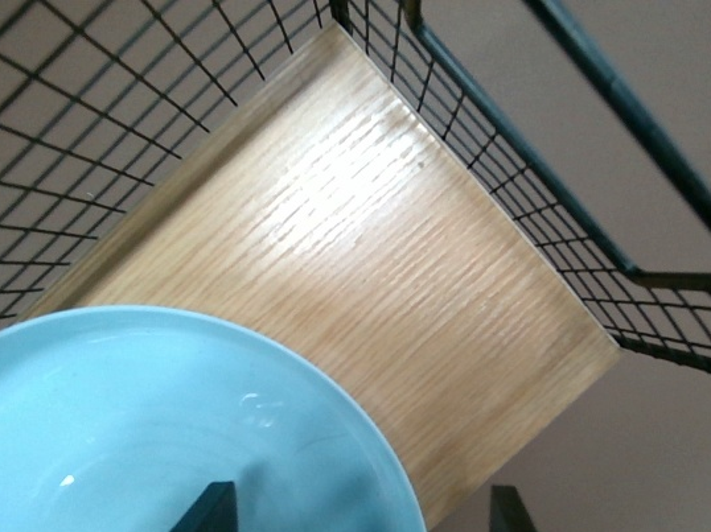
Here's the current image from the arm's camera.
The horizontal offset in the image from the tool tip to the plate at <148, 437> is 2.9in to the left.
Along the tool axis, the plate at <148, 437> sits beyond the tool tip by 0.3in.
